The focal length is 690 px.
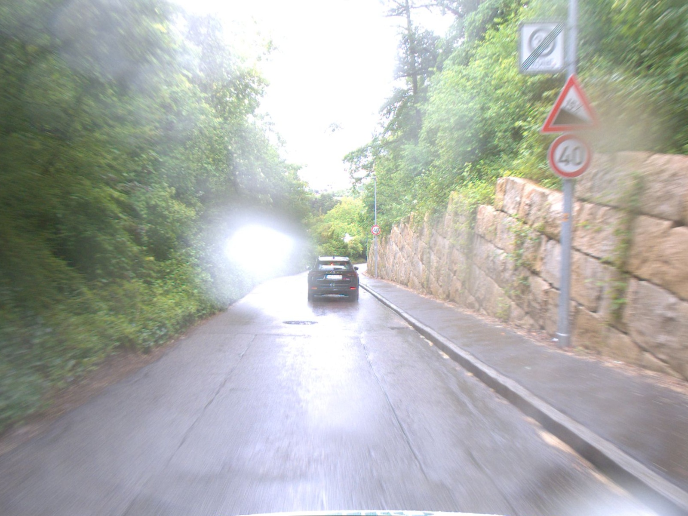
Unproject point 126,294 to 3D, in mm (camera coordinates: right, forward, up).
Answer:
(-3835, 12235, -617)

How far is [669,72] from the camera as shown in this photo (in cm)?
830

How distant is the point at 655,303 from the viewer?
26.1ft

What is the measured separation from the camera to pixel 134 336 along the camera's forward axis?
34.1 ft

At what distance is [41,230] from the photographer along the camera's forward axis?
35.8 ft

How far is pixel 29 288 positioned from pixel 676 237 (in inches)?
315

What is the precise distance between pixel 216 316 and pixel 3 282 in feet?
30.5

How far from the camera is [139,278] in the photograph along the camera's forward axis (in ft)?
41.9

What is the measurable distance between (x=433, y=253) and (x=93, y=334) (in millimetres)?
16197

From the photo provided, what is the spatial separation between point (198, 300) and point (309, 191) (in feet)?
162

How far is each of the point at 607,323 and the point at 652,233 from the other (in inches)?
54.0

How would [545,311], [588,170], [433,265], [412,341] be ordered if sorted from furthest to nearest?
[433,265] → [412,341] → [545,311] → [588,170]

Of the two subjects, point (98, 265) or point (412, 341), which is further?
point (412, 341)

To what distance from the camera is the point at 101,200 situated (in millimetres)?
11829

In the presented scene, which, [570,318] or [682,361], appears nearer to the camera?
[682,361]

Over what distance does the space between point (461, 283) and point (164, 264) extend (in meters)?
8.33

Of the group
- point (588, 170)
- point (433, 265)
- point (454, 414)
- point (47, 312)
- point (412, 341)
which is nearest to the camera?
point (454, 414)

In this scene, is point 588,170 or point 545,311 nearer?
point 588,170

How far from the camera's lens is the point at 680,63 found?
8.33m

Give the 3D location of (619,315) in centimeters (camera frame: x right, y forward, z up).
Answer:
(350, 882, -69)

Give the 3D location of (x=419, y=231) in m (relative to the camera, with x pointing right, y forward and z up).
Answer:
(2.87, 26.54, 0.98)

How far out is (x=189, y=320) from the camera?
14.6 m

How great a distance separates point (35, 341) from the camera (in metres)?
8.06
